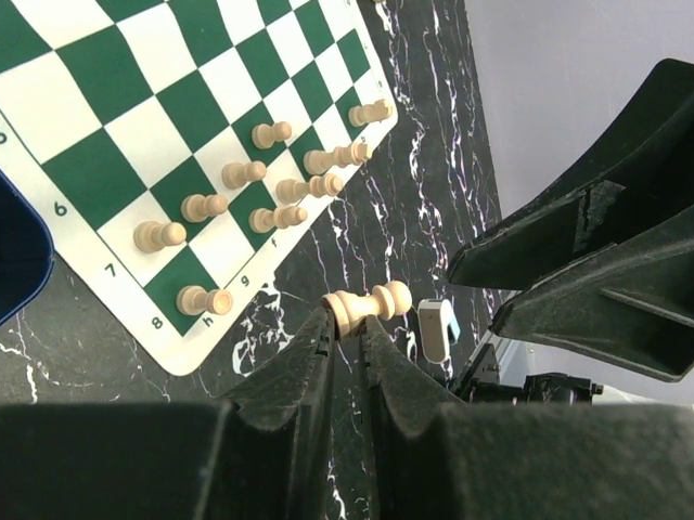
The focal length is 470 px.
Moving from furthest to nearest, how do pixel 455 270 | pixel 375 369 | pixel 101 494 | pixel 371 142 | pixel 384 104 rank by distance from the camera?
pixel 371 142 > pixel 384 104 > pixel 455 270 > pixel 375 369 > pixel 101 494

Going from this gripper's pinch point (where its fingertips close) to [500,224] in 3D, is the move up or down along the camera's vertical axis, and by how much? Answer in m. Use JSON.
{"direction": "up", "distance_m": 0.032}

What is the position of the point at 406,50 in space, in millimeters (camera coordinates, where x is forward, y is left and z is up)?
(489, -62, 219)

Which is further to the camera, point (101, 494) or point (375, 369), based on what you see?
point (375, 369)

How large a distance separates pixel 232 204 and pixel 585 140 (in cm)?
55.8

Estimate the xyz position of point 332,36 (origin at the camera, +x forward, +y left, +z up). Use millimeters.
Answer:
(385, 12, 183)

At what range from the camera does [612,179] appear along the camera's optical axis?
176 mm

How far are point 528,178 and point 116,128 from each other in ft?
2.04

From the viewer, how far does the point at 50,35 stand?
8.38 inches

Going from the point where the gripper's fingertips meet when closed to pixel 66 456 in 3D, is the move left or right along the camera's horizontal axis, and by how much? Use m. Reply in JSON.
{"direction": "left", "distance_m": 0.018}

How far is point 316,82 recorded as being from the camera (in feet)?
1.20

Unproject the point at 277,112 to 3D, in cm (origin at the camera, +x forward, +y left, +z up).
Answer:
(33.1, 4.9, 10.4)

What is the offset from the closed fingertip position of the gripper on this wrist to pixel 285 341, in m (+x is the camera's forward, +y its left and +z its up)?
(0.182, 0.043, -0.039)

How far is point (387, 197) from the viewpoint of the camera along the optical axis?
1.476 ft

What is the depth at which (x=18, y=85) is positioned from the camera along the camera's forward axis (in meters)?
0.20

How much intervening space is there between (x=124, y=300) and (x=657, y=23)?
661mm

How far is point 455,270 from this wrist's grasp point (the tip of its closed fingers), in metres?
0.05

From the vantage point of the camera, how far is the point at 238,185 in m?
0.29

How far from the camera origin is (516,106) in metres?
0.68

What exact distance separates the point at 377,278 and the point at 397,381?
34.4 cm

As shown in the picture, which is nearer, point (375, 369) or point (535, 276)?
point (375, 369)

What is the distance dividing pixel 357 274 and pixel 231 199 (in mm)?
145

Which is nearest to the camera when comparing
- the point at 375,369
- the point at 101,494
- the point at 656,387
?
the point at 101,494

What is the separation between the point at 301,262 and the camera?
0.35 metres

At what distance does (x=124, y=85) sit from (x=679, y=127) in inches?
9.91

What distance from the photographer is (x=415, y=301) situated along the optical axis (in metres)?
0.49

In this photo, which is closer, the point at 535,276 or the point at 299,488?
the point at 299,488
